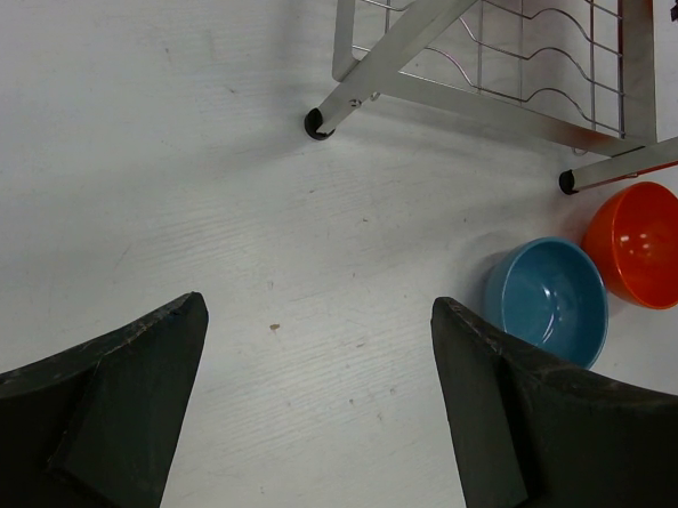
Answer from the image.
Straight-line distance, gripper fingertips to the dish rack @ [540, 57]? No need to be exact. approximately 41 cm
Straight-line distance, gripper fingertips to the orange bowl @ [639, 241]? No need to be exact. approximately 41 cm
Straight-line distance, gripper fingertips to the blue bowl @ [545, 298]? No need to be exact. approximately 32 cm
